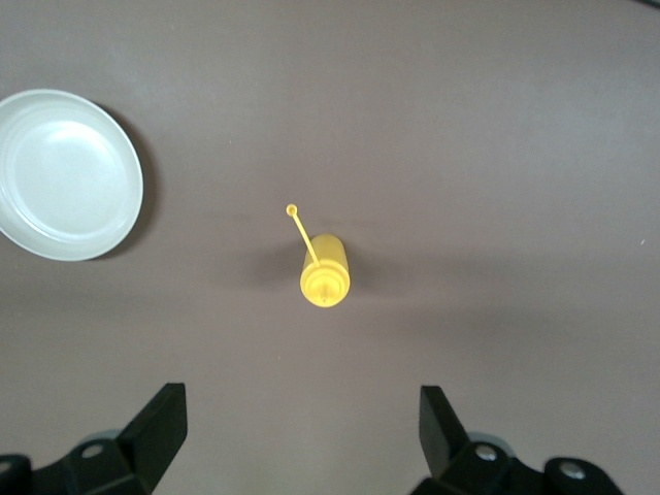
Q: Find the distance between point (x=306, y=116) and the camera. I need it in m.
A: 0.480
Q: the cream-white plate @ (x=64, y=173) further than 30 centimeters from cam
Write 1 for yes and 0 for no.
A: 1
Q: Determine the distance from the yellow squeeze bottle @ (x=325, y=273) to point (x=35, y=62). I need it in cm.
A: 42.8
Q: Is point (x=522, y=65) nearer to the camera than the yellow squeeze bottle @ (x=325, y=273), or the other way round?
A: yellow squeeze bottle @ (x=325, y=273)
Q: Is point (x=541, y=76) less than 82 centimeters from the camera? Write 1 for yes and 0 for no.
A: 1
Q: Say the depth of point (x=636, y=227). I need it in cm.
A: 51.5
